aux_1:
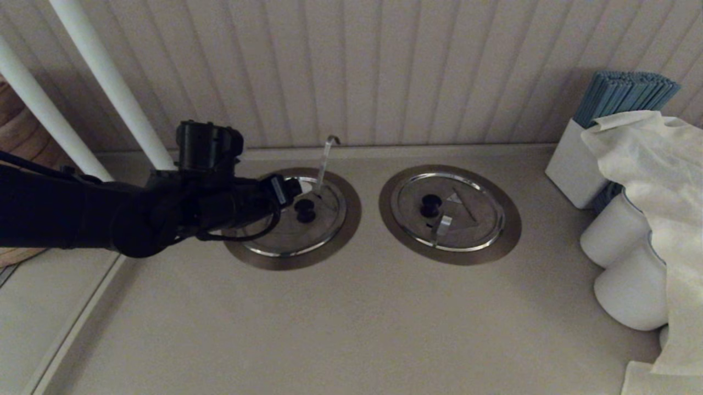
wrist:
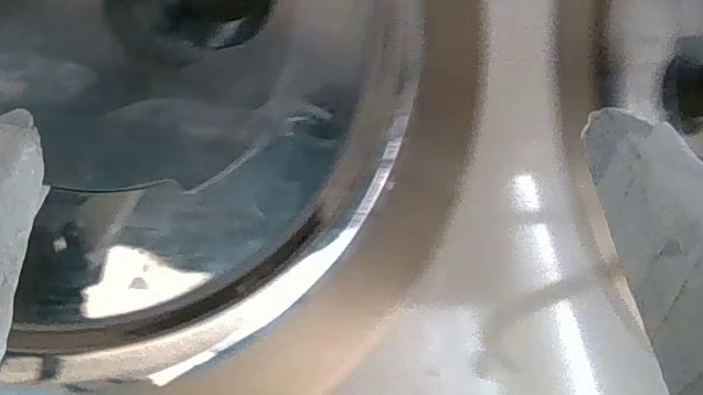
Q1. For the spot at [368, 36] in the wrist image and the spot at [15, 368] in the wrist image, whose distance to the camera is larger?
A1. My answer is the spot at [368, 36] in the wrist image.

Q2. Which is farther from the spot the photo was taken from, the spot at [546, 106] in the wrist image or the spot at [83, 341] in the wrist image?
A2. The spot at [546, 106] in the wrist image is farther.

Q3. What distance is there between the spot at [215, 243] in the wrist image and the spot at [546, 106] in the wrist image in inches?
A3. I get 6.8 inches.

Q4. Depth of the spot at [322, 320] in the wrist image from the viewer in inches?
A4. Looks like 9.7 inches.

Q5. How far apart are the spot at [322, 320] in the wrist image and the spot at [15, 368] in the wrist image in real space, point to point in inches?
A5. About 4.0 inches.

